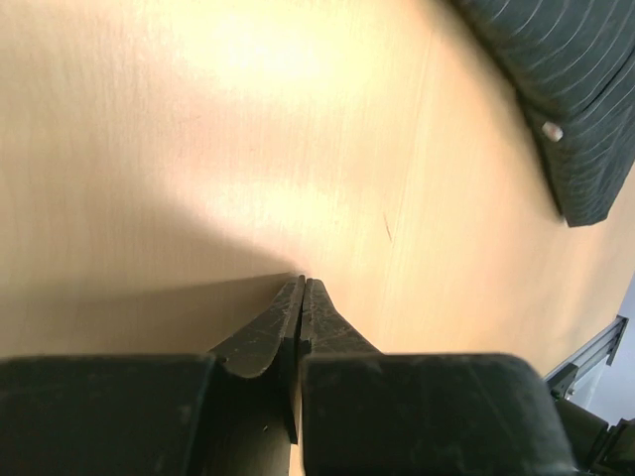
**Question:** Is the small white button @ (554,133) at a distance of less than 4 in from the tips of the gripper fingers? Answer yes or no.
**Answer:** No.

